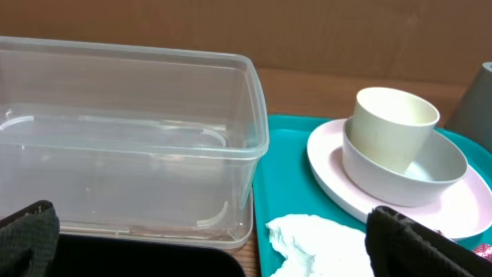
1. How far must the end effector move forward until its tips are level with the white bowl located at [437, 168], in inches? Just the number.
8.1
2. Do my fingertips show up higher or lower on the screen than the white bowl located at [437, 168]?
lower
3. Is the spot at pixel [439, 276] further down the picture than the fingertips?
yes
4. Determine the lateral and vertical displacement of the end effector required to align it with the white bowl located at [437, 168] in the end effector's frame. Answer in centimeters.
right 23.7, down 13.9
